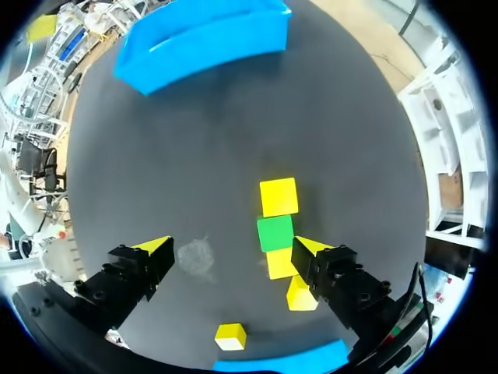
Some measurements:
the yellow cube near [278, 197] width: 29 millimeters
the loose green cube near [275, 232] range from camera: 127 millimeters
